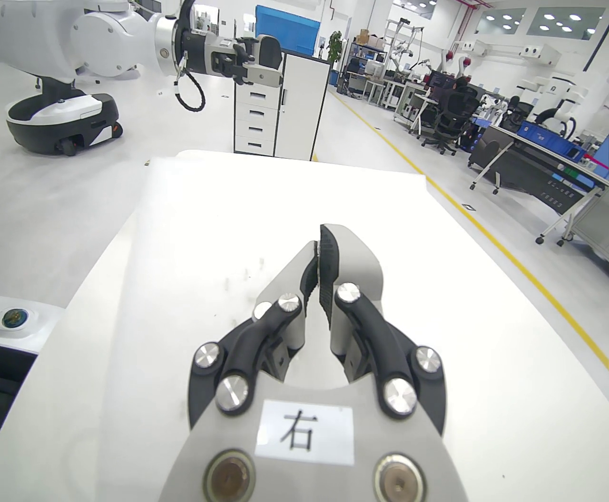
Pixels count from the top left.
what is distance of the spot at pixel (278,151) to the camera
Report lengths in m. Roughly is fine. Format: JSON
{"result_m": 2.2}

At what distance from the camera does the spot at pixel (517,46) appear, in m? Roughly is fine. Format: JSON
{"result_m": 4.4}

Next: the spot at pixel (129,443) or the spot at pixel (304,49), which is closer to the camera? Format: JSON
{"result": "spot at pixel (129,443)"}

Could you estimate how far the spot at pixel (260,115) is from the camera, in m? Roughly is fine. Format: JSON
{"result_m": 2.0}

